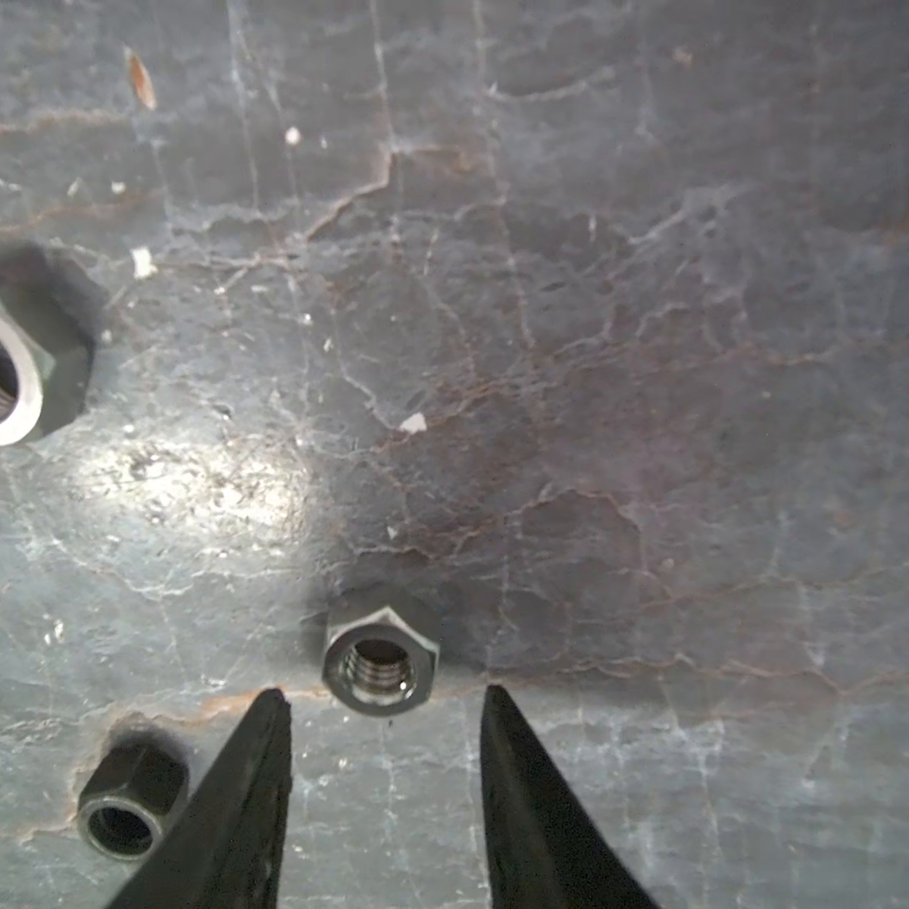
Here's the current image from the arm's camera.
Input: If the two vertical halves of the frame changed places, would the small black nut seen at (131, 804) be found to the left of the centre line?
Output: No.
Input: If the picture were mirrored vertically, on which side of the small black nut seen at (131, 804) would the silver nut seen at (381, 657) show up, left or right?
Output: Right.
